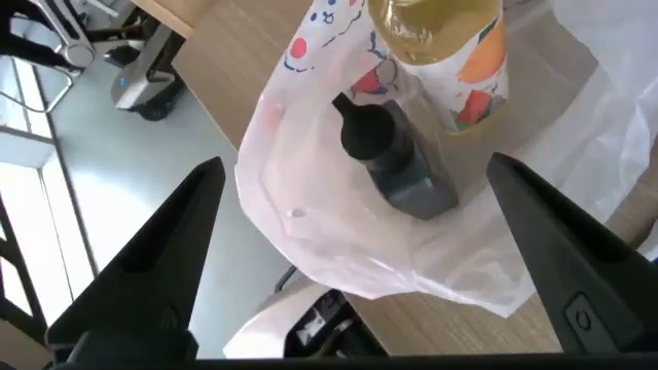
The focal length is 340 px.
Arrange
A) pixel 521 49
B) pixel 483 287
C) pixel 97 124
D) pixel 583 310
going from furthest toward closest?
pixel 97 124
pixel 521 49
pixel 483 287
pixel 583 310

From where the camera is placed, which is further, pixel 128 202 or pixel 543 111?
pixel 128 202

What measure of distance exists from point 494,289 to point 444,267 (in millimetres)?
37

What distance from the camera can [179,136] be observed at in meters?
1.659

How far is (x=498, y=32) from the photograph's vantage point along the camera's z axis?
16.8 cm

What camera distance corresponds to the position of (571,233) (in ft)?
0.266

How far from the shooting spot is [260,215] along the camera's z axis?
22.2cm

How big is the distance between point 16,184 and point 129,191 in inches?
37.71

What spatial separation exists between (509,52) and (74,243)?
226.6 centimetres

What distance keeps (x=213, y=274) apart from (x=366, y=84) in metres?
1.241

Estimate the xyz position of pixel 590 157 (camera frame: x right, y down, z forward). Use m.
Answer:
(0.165, -0.016, 0.208)

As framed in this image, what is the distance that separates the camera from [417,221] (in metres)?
0.271

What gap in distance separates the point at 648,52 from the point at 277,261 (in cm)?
116.4

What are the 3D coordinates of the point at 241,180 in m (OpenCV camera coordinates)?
(-0.055, -0.002, 0.217)

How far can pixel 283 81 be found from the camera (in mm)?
198

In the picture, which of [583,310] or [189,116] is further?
[189,116]

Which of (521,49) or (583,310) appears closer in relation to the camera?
(583,310)

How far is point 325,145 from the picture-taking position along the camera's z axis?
25.9 centimetres

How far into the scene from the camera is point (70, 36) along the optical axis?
1423 mm

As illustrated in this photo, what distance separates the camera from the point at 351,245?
0.239 metres

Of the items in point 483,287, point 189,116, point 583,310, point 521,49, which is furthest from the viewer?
point 189,116

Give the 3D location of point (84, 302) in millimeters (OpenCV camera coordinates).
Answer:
(-48, 24, 66)

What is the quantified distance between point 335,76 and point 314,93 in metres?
0.017
